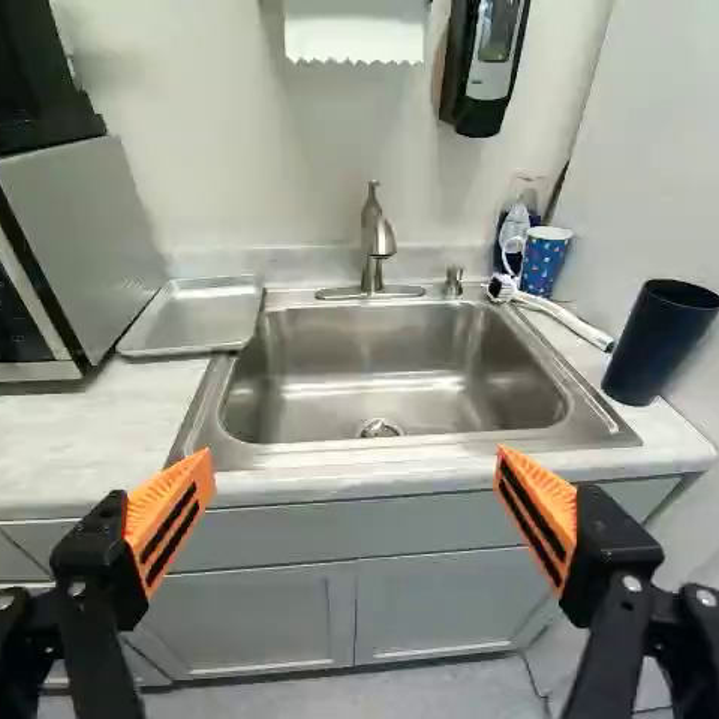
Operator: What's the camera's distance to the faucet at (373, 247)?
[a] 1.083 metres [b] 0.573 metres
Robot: b
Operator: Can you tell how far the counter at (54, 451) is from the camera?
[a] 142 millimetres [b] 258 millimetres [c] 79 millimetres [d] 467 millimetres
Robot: d
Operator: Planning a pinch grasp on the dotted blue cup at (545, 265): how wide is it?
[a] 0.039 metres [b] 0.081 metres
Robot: b
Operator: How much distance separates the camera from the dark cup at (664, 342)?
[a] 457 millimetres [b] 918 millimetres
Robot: a
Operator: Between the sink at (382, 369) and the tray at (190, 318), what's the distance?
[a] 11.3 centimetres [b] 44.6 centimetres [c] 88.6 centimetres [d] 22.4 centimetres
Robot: b
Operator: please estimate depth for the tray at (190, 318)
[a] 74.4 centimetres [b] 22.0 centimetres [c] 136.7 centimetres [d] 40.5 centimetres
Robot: a
